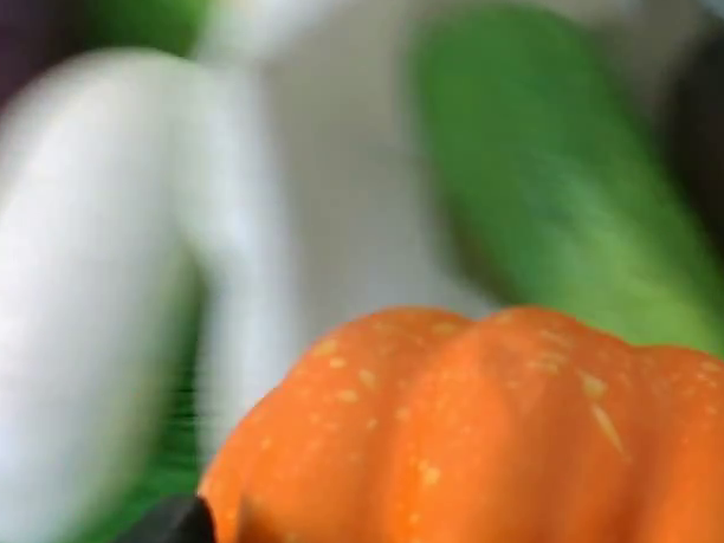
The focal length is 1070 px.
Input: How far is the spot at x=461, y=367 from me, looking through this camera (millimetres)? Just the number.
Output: 108
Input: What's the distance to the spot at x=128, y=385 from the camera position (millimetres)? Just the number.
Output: 254
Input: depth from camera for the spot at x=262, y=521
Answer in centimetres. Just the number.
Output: 10.4
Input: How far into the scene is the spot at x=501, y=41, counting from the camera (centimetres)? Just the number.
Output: 23.6
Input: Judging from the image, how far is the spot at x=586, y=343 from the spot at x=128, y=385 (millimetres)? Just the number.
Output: 164
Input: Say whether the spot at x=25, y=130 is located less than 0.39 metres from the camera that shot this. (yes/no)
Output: Yes.
